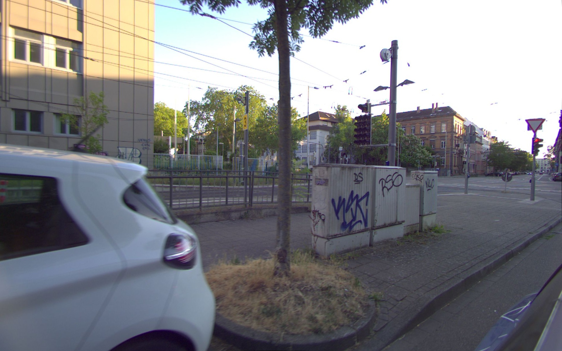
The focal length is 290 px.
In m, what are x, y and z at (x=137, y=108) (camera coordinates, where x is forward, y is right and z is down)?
(24.23, -11.67, -5.09)

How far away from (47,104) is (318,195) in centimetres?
2371

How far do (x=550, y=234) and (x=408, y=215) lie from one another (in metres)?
4.28

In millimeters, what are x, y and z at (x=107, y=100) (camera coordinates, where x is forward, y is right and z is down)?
(22836, -13309, -5453)

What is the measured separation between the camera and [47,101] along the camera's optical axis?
20465 mm

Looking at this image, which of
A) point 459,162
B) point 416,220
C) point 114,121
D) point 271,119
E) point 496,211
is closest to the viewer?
point 416,220

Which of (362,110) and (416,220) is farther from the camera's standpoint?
(362,110)

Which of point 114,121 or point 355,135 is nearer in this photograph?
point 355,135

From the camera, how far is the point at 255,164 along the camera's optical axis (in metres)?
34.7

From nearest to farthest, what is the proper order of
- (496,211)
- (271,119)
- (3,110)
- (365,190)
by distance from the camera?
(365,190) < (496,211) < (3,110) < (271,119)

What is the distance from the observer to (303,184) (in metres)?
3.37

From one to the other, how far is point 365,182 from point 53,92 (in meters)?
24.2

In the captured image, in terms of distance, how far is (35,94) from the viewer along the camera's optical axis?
2004 centimetres

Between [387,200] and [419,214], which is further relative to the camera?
[419,214]

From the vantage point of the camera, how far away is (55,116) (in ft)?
69.2

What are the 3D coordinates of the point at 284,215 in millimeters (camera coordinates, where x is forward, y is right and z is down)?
(8026, 201, 1152)

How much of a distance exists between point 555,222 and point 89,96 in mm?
20425

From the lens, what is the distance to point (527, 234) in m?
6.67

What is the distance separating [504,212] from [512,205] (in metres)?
2.74

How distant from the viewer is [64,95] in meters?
21.1

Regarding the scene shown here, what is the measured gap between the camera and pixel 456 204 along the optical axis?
448 inches

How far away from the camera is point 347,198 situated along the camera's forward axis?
464cm

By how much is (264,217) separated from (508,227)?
6.25 meters
